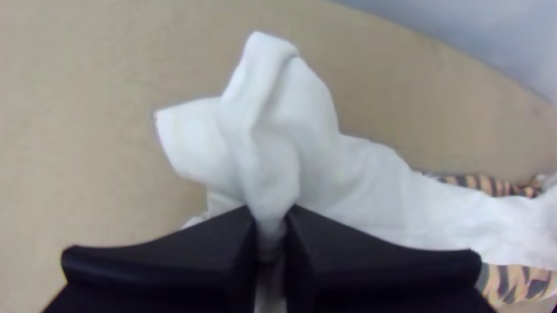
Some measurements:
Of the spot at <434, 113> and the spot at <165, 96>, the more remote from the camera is the spot at <434, 113>.
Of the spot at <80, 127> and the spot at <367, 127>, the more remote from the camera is the spot at <367, 127>.
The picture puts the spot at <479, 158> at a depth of 293 millimetres.
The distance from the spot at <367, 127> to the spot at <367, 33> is 112 millimetres.
